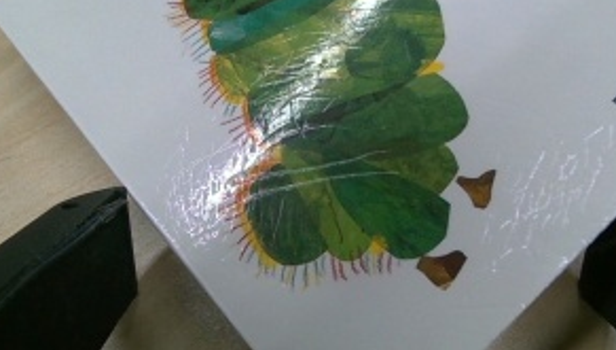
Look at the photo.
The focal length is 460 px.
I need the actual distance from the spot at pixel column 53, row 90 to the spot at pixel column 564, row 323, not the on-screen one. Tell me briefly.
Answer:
approx 115mm
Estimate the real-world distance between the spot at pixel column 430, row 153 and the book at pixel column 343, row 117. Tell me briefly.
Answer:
Estimated: 17mm.
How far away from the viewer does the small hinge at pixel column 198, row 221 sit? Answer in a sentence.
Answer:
This image doesn't seem to have a small hinge in it.
